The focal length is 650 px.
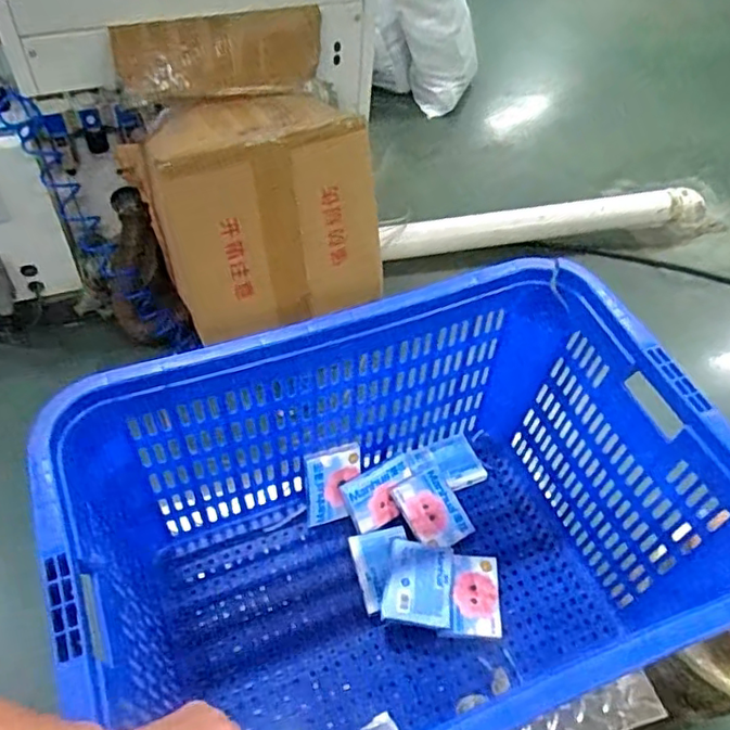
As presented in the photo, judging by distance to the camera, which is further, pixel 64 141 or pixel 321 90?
pixel 321 90

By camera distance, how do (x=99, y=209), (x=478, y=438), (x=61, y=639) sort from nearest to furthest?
(x=61, y=639) < (x=478, y=438) < (x=99, y=209)

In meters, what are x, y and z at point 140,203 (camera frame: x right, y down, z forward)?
(-0.716, -0.514, 2.094)

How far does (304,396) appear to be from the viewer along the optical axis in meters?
0.908

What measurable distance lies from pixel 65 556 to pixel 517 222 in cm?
230.5

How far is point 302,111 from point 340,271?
476 millimetres

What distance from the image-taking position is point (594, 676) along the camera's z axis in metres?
0.568

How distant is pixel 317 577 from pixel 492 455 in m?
0.406

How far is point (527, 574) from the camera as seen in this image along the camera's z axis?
1.060 metres

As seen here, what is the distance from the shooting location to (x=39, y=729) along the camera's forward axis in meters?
0.360

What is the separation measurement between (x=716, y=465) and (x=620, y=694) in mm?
400

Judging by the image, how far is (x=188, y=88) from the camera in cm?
195.5

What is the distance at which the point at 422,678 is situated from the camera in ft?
3.045

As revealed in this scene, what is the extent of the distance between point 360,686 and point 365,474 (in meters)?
0.317

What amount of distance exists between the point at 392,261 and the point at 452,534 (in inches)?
63.12

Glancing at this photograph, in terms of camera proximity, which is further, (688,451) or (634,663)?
(688,451)

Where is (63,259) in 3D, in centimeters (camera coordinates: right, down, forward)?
(-99.2, -34.6, 215.4)

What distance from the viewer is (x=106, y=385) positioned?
0.772 metres

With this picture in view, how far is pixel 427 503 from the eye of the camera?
41.56 inches

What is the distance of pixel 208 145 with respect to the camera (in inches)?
69.86

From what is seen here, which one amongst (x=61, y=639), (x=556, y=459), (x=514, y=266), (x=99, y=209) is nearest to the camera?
(x=61, y=639)

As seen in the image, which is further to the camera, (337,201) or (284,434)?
(337,201)

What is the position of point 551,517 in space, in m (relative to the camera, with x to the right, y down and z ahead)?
(0.319, 0.262, 1.114)
